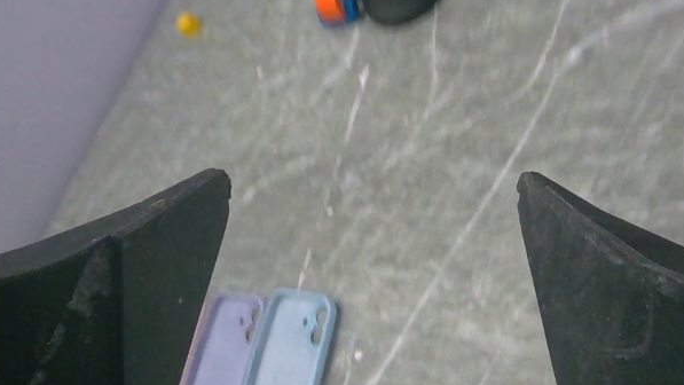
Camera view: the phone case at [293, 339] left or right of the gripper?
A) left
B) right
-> A
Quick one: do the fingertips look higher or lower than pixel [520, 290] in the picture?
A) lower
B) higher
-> B
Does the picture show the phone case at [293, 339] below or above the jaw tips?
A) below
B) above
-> A
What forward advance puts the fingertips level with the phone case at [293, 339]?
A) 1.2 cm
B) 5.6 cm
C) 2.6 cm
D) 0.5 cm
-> B
